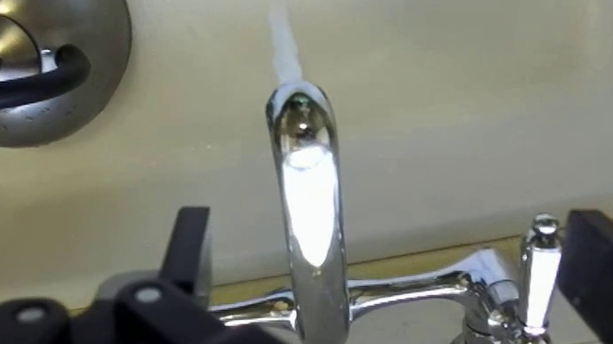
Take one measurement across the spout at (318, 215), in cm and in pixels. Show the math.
Real size ~ 2.5 cm
Edge pixels: (284, 220), (341, 212)
Size in the image = sqrt((341 - 284)**2 + (220 - 212)**2) = 58 px
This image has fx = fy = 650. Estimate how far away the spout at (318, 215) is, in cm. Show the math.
Distance = focal length * real size / size in the image = 650 * 2.5 / 58 = 28.0 cm
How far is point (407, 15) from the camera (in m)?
0.620
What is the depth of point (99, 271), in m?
0.569
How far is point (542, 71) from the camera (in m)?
0.638
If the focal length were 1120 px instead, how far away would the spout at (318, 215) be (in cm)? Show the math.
Distance = focal length * real size / size in the image = 1120 * 2.5 / 58 = 48.3 cm
